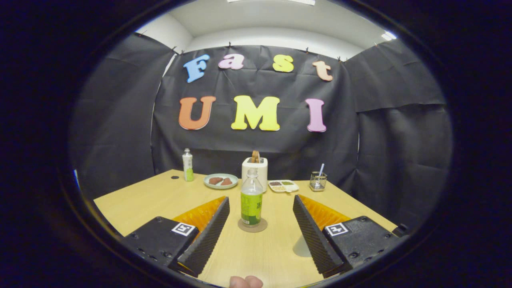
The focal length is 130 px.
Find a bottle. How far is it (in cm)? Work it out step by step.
Location: (251, 196)
Edges: (240, 196), (262, 197)
Apparent size = √((262 - 240)² + (197 - 196)²) = 22 px
Physical size ≈ 5.8 cm
Depth = focal length · physical size / apparent size = 130 · 5.8 / 22 = 34.3 cm
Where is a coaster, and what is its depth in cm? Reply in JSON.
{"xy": [260, 227], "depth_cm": 32.8}
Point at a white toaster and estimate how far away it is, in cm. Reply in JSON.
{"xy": [262, 166], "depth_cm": 59.1}
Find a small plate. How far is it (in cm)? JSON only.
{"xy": [223, 175], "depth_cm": 79.6}
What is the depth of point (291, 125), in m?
0.890
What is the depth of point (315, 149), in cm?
89.4
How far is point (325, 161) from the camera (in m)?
0.897
